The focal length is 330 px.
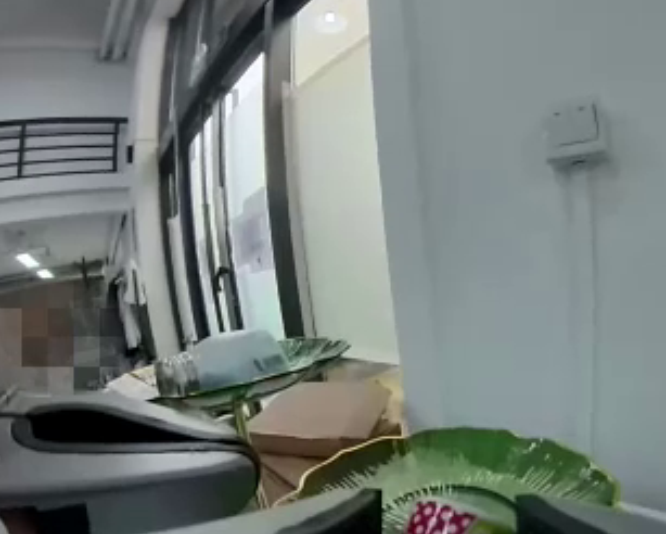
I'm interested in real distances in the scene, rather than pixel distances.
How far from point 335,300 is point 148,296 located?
8.973 feet

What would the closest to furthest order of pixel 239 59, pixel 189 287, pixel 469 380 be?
pixel 469 380 → pixel 239 59 → pixel 189 287

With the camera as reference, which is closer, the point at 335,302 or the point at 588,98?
the point at 588,98

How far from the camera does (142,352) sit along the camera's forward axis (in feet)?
10.615

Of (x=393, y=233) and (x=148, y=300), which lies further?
(x=148, y=300)

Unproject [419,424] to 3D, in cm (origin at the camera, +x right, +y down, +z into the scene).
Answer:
(16.4, 31.8, 59.6)

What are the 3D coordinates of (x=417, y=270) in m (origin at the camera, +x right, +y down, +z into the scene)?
(0.151, 0.003, 0.585)

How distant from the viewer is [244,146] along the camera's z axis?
1.952m

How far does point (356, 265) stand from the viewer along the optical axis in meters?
1.245

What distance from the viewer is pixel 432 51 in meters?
0.559

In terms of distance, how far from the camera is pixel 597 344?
13.60 inches

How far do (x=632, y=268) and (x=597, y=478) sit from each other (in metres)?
0.334

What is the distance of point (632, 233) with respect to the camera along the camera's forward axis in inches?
12.30

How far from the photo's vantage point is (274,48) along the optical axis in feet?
5.215

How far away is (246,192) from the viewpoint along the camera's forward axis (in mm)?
1933

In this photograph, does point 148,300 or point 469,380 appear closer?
point 469,380

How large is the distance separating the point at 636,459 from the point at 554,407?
15.4 centimetres

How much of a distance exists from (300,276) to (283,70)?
1.007 metres

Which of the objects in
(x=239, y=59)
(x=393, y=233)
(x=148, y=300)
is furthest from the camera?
(x=148, y=300)

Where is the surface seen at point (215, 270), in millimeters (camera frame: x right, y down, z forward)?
(-775, 9, 2258)

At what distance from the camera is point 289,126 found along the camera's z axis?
1.591 meters

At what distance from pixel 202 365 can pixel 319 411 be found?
0.506 meters

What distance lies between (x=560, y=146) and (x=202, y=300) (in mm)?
2798
